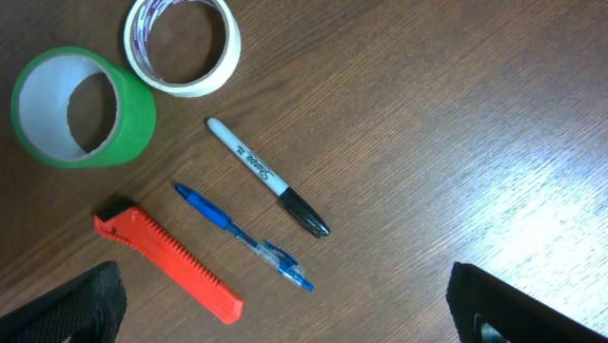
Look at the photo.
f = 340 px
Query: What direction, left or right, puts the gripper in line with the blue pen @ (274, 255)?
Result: left
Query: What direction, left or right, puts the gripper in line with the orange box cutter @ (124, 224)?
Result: left
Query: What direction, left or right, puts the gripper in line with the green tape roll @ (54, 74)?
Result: left
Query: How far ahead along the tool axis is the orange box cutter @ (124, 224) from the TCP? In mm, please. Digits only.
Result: 161
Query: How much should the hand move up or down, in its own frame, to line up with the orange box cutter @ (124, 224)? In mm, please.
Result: 99 down
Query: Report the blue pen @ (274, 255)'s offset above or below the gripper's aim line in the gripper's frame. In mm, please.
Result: 125 down
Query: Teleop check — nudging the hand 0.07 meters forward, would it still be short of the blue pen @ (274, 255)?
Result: Yes.
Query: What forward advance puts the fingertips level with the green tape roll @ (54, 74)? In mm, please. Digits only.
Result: 198
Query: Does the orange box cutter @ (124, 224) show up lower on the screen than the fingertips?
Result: No.
